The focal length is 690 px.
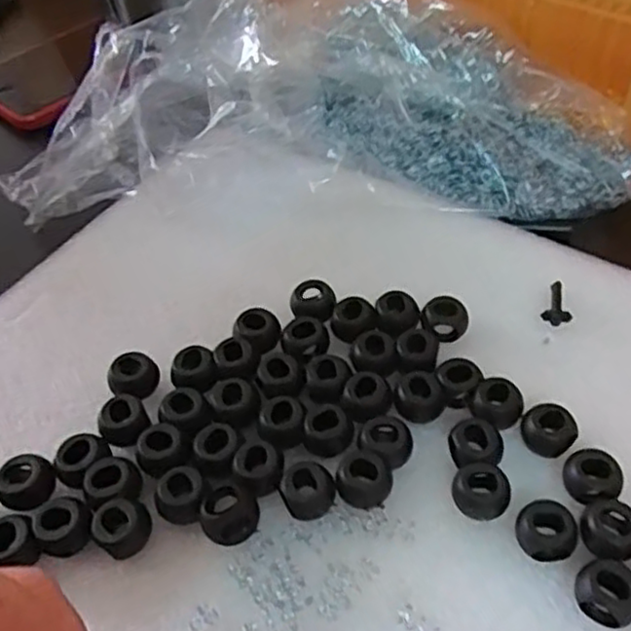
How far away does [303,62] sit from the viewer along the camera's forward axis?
0.315m

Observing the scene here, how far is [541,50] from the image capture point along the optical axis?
34.2cm

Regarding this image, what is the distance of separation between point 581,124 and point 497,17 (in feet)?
0.239

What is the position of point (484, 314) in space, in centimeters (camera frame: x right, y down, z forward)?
(6.7, -0.1, 26.9)

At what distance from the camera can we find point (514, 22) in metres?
0.339

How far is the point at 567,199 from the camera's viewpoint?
31.2cm

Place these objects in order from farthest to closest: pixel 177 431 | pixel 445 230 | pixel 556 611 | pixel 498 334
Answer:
pixel 445 230 → pixel 498 334 → pixel 177 431 → pixel 556 611

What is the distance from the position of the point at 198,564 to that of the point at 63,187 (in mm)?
188

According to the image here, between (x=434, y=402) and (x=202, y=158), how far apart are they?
0.500 ft

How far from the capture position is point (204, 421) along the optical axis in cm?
23.3

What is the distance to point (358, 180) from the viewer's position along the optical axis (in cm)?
30.5

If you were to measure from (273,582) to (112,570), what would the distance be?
0.050 metres

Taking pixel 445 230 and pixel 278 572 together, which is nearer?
pixel 278 572

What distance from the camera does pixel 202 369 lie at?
0.812 ft

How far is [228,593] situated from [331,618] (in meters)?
0.031

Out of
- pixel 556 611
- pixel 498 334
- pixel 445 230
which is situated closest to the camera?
pixel 556 611

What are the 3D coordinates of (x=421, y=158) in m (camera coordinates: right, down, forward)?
(0.050, -0.075, 0.326)

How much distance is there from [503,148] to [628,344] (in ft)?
0.384

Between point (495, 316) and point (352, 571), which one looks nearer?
point (352, 571)

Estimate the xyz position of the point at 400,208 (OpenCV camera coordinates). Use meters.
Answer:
(0.037, -0.047, 0.301)

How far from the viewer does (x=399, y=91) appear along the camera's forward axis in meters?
0.315

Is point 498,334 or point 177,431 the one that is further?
point 498,334

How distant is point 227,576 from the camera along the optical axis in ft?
0.686
